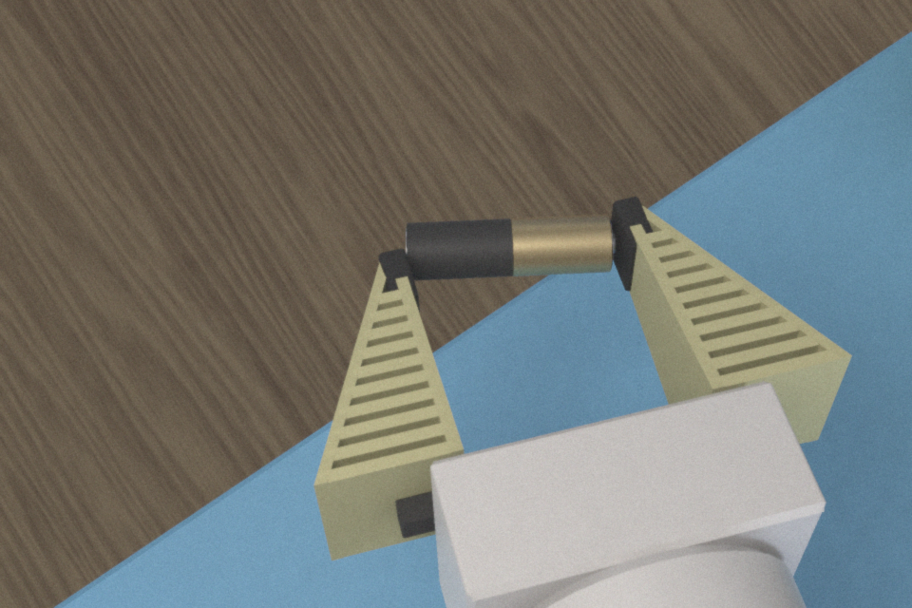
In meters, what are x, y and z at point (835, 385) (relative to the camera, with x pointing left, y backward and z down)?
(-0.084, -0.305, 0.018)

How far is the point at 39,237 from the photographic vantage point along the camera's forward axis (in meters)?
1.346

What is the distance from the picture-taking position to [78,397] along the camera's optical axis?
1.308m

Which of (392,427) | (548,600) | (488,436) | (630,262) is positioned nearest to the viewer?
(548,600)

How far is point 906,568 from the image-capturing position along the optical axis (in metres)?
0.435

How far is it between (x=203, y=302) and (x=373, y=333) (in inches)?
41.06

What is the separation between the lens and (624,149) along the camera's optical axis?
1.353 metres

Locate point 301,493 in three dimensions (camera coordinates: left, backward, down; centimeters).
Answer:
(5.0, -44.5, 6.2)

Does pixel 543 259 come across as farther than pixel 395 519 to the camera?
Yes

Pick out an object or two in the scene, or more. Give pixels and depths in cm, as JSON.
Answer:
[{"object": "battery", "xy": [510, 247], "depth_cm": 33.0}]

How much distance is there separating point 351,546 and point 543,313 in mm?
167

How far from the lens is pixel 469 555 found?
0.259 meters

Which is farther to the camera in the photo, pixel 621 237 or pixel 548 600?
pixel 621 237

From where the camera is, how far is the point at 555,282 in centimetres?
46.0

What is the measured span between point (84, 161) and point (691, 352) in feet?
3.784

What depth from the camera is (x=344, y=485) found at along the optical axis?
0.931 ft

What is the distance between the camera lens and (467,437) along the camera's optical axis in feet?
1.471

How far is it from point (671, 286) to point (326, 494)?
0.092 m
